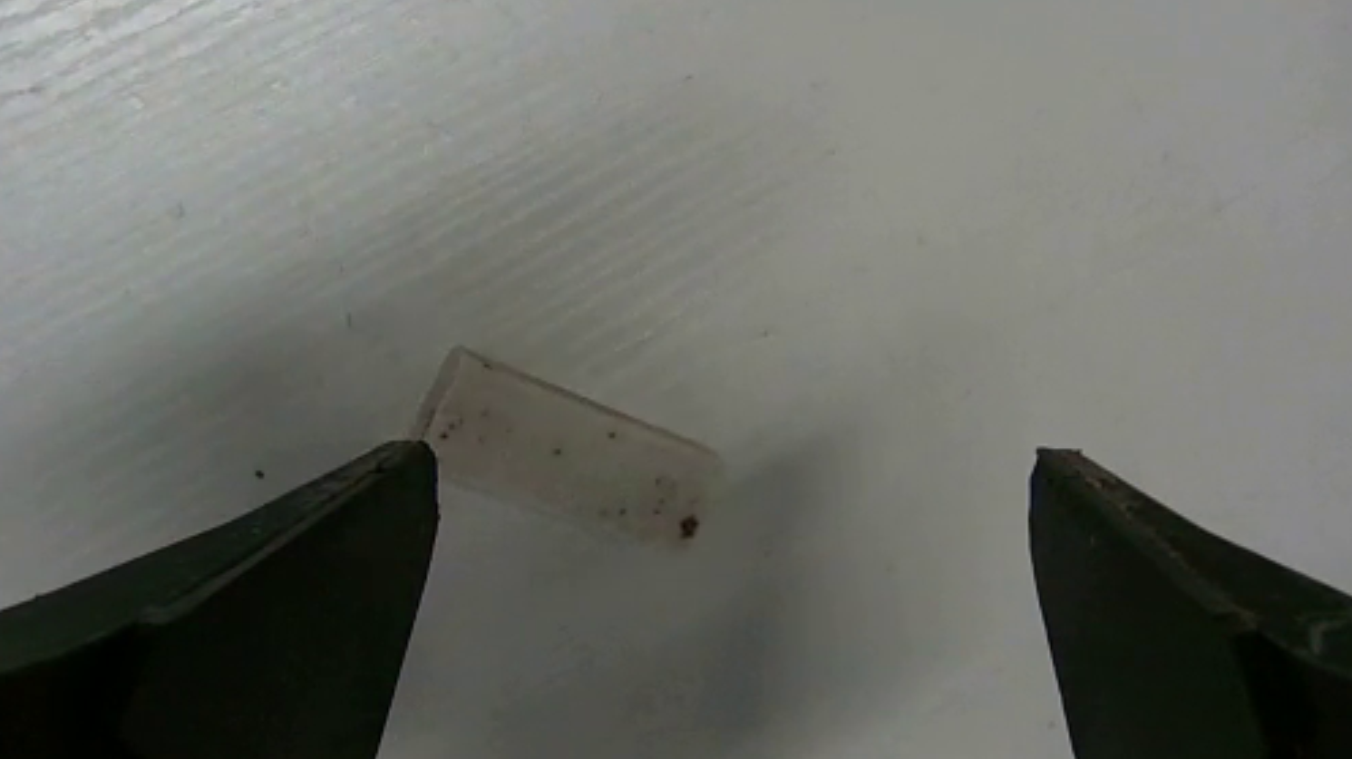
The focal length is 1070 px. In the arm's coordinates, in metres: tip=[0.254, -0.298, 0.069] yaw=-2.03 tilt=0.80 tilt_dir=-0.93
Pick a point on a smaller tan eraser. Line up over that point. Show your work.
Smaller tan eraser: pixel (510, 436)
Where the gripper would land: (613, 388)
Gap right in the picture ≈ -0.021 m
Gap up in the picture ≈ -0.005 m
Picture right, in the arm's axes = (cos(yaw), sin(yaw)) = (cos(-2.03), sin(-2.03)) = (-0.443, -0.896)
Picture up, in the arm's axes = (-sin(yaw), cos(yaw)) = (0.896, -0.443)
Move = gap right × picture right + gap up × picture up = -0.021 × (-0.443, -0.896) + (-0.005) × (0.896, -0.443) = (0.005, 0.021) m
Goal = tip + move = (0.254, -0.298) + (0.005, 0.021) = (0.259, -0.277) m
Distance to move = √(0.005² + 0.021²) = 0.022 m
Already lined up (within 0.02 m)? 0.022 ≥ 0.02, so no
